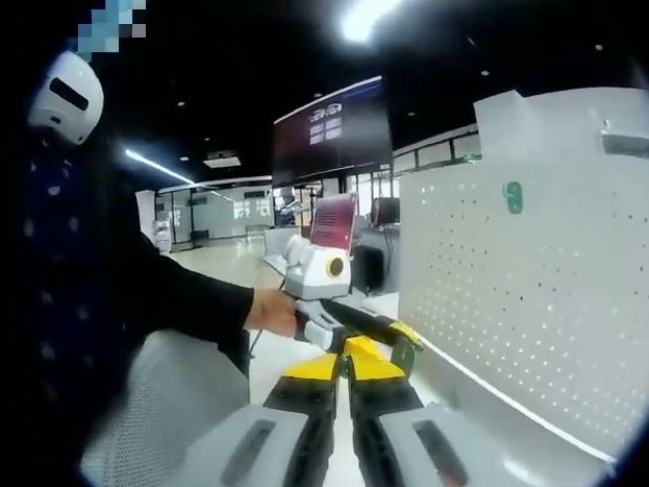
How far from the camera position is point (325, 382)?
0.07 m

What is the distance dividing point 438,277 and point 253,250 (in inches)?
202.98

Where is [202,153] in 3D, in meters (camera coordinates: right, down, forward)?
(-2.774, -2.023, 4.133)

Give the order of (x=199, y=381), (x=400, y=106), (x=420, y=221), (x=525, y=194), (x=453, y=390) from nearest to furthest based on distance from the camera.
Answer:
(x=525, y=194) → (x=199, y=381) → (x=453, y=390) → (x=420, y=221) → (x=400, y=106)

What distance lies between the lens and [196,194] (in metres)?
5.04

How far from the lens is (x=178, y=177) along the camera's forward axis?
489.7 cm

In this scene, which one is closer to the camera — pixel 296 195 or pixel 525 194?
pixel 525 194

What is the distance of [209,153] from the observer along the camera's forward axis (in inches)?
167.39

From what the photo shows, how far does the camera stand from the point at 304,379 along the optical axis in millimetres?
76

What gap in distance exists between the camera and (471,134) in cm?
275.0

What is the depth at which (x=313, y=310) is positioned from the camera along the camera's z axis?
23.6 cm

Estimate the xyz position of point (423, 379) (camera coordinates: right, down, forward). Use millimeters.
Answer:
(174, 243, 312)

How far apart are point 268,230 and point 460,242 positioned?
13.738 feet

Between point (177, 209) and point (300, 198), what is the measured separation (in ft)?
11.77

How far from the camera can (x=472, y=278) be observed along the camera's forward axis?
0.983ft

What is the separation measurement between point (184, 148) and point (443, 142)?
16.835ft

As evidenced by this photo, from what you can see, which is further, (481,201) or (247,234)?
(247,234)
